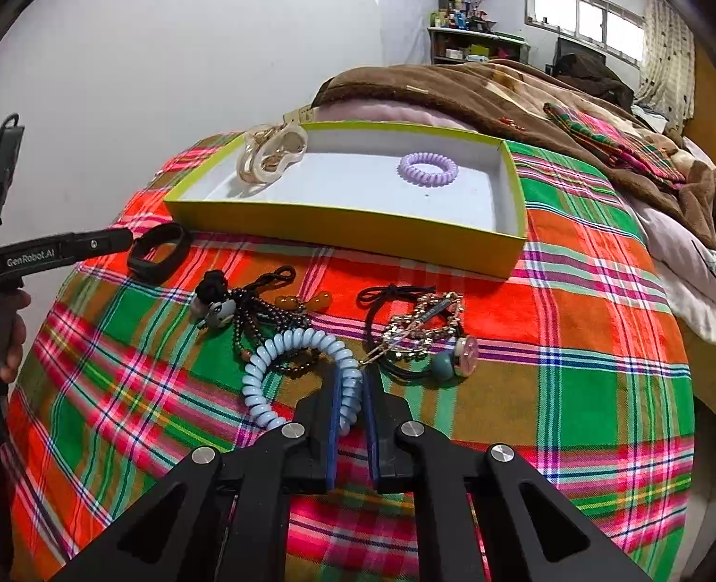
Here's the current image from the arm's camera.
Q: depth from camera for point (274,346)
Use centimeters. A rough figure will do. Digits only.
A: 13
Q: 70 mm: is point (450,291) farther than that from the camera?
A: yes
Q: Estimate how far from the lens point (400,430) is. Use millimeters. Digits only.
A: 77
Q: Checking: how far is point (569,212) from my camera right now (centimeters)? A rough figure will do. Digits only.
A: 20
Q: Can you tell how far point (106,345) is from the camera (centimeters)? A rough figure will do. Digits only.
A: 15
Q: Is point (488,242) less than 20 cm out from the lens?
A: yes
